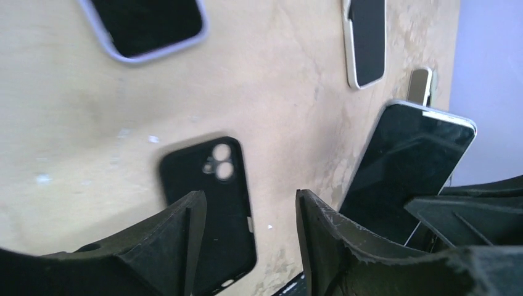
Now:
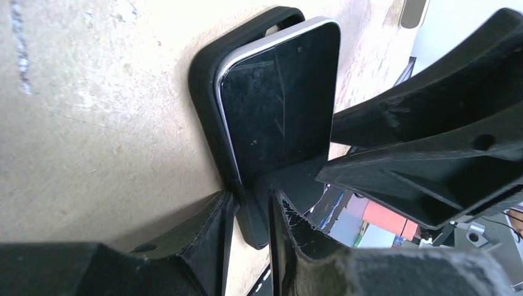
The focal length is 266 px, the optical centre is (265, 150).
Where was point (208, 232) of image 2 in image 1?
on the gripper
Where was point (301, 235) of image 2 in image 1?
on the gripper
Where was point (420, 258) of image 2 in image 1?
on the gripper
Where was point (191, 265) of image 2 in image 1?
on the gripper
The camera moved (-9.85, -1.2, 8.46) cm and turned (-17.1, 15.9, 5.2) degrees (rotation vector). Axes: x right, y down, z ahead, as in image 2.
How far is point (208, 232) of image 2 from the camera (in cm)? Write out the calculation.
Match in image 1: it moves with the camera, so can't triangulate
Estimated depth: about 8.9 cm
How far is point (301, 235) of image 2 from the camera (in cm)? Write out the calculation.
Match in image 1: it moves with the camera, so can't triangulate
Estimated depth: about 8.4 cm
